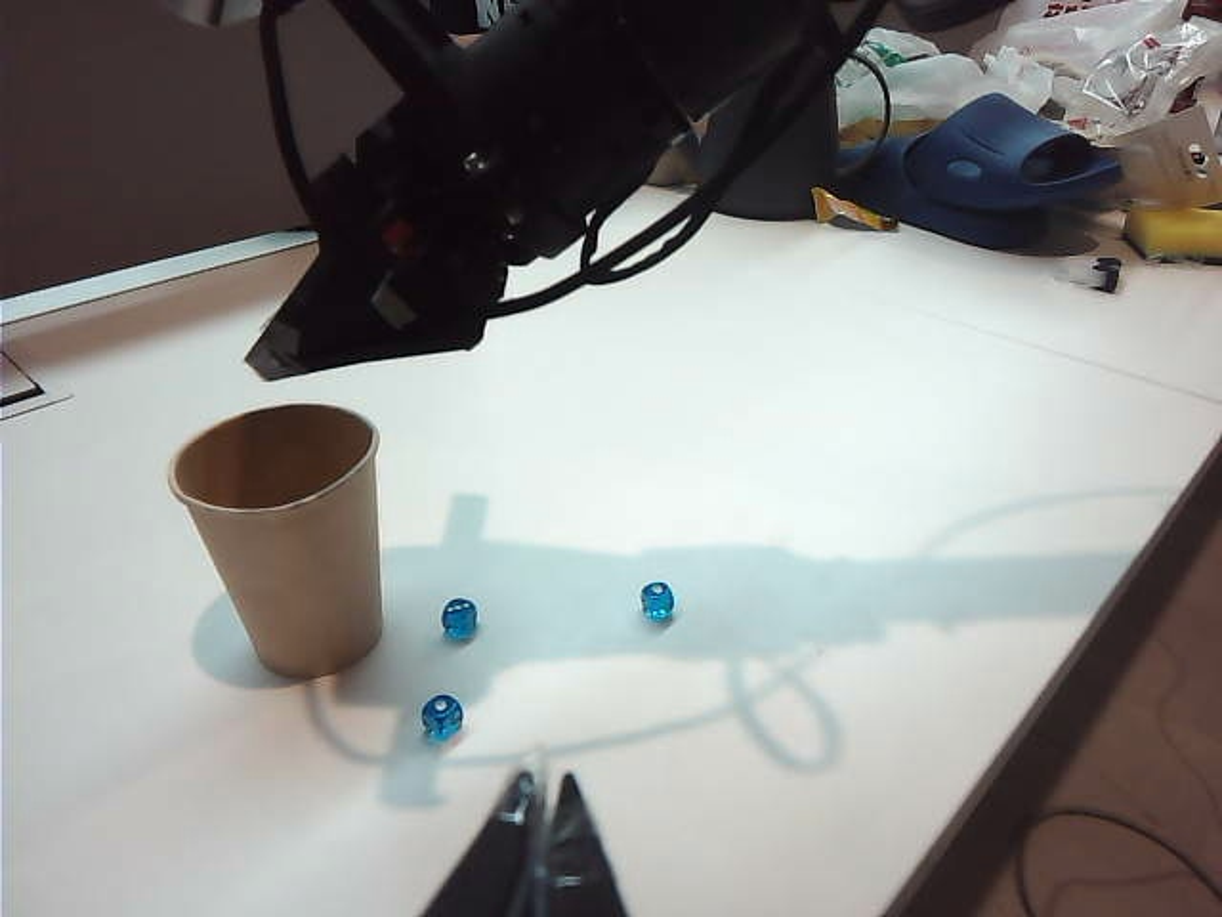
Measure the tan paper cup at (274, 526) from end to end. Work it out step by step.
Actual span ~ 10.8 cm
Opposite edges: (272, 410), (278, 673)
Span in pixels = sqrt((278 - 272)**2 + (673 - 410)**2) = 263 px
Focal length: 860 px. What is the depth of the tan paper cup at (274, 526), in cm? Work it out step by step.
Distance from the camera = focal length * actual span / span in pixels = 860 * 10.8 / 263 = 35.3 cm
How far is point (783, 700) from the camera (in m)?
0.35
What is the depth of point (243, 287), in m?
0.72
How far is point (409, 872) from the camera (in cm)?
28.8
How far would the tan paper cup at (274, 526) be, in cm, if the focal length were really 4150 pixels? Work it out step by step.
Distance from the camera = focal length * actual span / span in pixels = 4150 * 10.8 / 263 = 170.4 cm
